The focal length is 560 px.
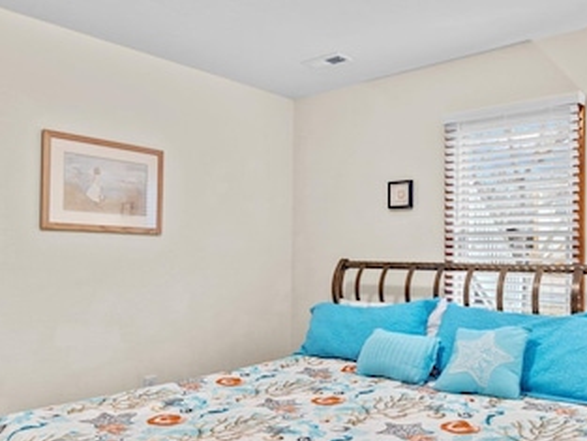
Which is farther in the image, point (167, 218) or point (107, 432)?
point (167, 218)

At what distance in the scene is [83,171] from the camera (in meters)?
3.42

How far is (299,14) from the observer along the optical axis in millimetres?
2963

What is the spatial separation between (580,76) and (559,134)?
324mm

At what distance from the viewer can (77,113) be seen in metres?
3.42

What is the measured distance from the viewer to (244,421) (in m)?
2.06

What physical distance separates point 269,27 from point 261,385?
189 centimetres

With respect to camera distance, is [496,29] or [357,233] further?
[357,233]

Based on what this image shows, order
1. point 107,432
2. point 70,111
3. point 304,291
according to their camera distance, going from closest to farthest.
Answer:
point 107,432 → point 70,111 → point 304,291

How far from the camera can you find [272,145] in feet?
14.4

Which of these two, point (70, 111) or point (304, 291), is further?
point (304, 291)

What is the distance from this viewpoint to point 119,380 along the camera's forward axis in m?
3.48

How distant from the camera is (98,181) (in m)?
3.47

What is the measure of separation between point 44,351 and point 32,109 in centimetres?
130

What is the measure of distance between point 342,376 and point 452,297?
997mm

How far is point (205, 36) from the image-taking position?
11.0 feet

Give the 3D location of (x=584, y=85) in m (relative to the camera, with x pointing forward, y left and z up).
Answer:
(2.87, -1.57, 0.73)

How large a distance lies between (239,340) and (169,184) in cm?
120

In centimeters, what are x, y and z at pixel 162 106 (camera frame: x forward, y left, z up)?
(378, 81, 72)

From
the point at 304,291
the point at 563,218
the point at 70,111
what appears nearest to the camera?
the point at 563,218

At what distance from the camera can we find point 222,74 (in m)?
4.02

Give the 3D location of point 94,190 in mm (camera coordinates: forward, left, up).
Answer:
(3451, 1115, 163)

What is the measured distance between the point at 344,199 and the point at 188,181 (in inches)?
42.5
